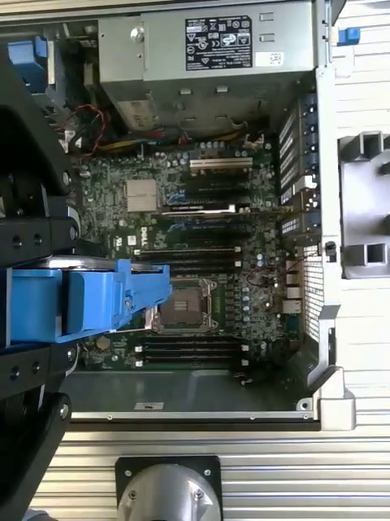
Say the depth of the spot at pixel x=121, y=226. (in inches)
18.4 in

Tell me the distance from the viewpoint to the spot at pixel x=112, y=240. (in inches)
18.4 in

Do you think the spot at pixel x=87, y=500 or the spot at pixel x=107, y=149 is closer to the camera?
the spot at pixel x=107, y=149

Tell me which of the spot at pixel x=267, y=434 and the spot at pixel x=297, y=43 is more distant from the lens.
the spot at pixel x=267, y=434

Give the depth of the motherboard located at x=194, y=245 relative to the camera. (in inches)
18.1 in

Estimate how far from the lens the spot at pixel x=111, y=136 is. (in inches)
18.1 in

